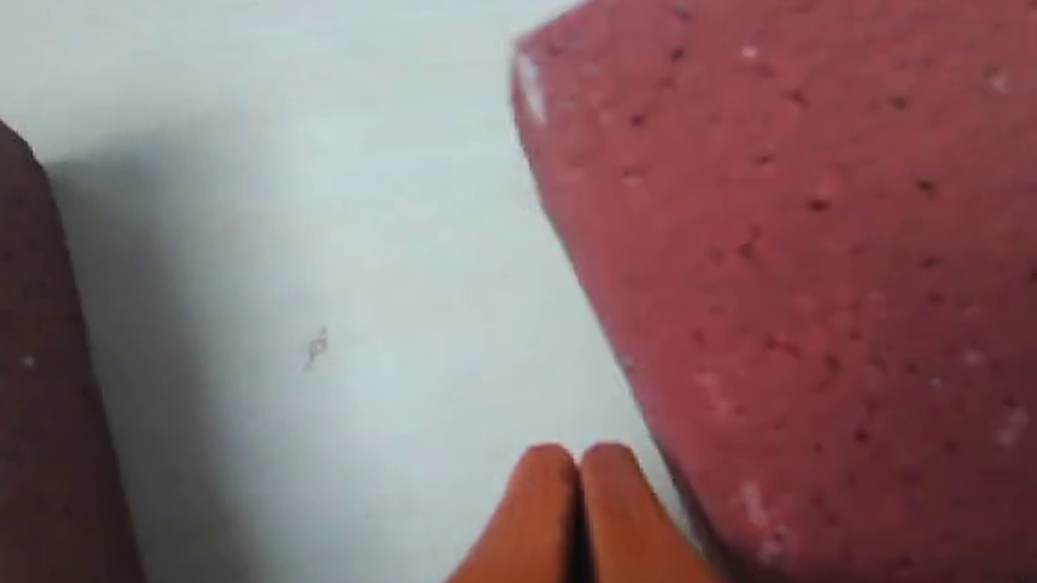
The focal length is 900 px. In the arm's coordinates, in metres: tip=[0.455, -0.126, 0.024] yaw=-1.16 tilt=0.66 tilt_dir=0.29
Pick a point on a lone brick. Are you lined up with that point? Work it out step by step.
Lone brick: pixel (57, 519)
Spot straight below the gripper: (554, 526)
Error right in the picture ≈ -0.073 m
Error up in the picture ≈ 0.000 m
Picture right, in the arm's axes = (cos(yaw), sin(yaw)) = (cos(-1.16), sin(-1.16)) = (0.399, -0.917)
Picture up, in the arm's axes = (-sin(yaw), cos(yaw)) = (0.917, 0.399)
Move = error right · picture right + error up · picture up = -0.073 · (0.399, -0.917) + 0.000 · (0.917, 0.399) = (-0.029, 0.067) m
Target = tip + move = (0.455, -0.126) + (-0.029, 0.067) = (0.426, -0.059) m
Length of the move = √((-0.029)² + 0.067²) = 0.073 m
Lined up (within 0.02 m)? 0.073 ≥ 0.02, so no
